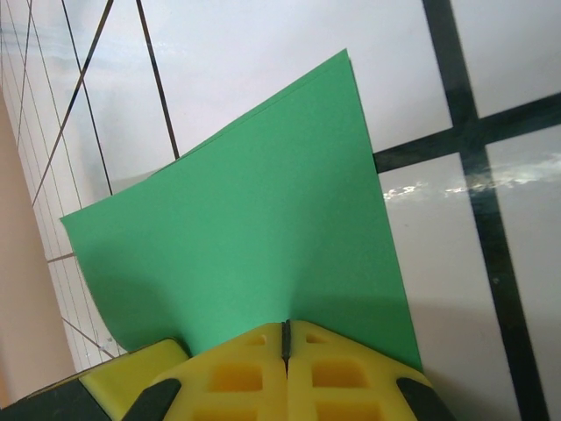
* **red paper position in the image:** not visible
